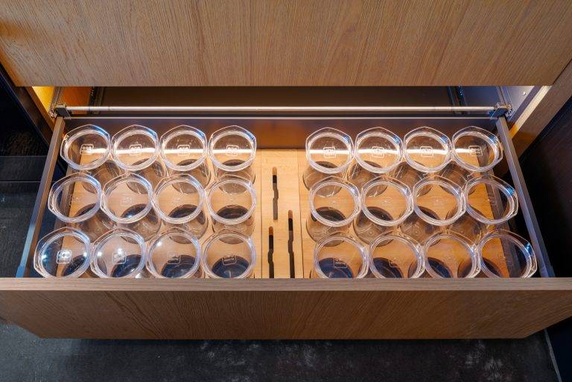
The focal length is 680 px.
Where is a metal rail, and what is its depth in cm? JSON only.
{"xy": [279, 108], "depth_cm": 129.6}
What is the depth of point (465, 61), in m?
1.179
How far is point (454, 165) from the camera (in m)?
1.303
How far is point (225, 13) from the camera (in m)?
1.086
